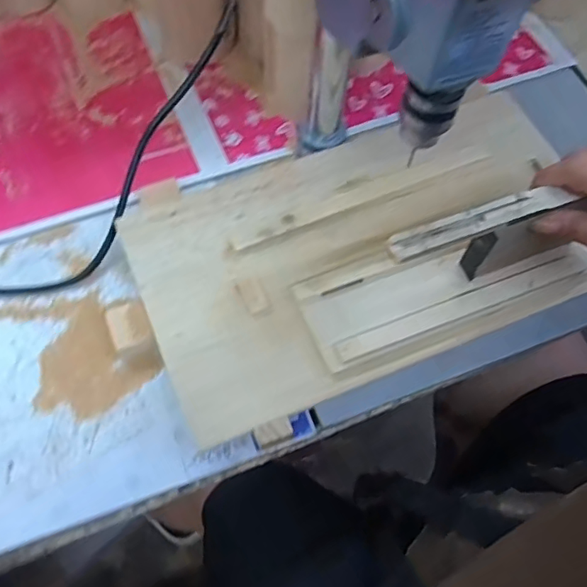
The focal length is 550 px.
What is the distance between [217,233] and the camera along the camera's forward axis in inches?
18.00

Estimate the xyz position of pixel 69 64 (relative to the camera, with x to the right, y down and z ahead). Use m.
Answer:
(-0.238, -0.241, 0.583)

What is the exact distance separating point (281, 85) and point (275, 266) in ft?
0.657

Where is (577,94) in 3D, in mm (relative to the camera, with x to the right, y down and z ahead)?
(293, -205, 590)

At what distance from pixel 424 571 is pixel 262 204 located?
12.18 inches

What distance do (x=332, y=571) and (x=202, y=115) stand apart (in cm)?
44.3

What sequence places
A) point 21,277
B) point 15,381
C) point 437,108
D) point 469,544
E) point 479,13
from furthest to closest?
point 21,277 > point 15,381 > point 469,544 > point 437,108 > point 479,13

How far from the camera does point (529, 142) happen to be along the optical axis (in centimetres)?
51.1

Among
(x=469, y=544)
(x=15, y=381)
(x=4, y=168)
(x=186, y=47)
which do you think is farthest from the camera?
(x=186, y=47)

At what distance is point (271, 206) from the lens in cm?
47.1

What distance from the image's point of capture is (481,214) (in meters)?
0.373

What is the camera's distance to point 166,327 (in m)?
0.419

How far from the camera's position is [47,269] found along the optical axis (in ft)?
1.544

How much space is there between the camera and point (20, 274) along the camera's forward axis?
1.534 feet

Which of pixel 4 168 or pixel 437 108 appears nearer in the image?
pixel 437 108

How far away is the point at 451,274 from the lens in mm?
442

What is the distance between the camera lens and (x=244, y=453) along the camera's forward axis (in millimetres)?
408

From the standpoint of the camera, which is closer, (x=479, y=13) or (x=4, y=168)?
(x=479, y=13)

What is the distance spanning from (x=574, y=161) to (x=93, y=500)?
0.413m

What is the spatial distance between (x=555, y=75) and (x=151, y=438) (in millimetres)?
542

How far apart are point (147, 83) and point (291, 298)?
0.305 m

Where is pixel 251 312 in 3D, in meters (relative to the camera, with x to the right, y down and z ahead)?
(-0.033, 0.015, 0.425)

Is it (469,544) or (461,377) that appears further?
(461,377)
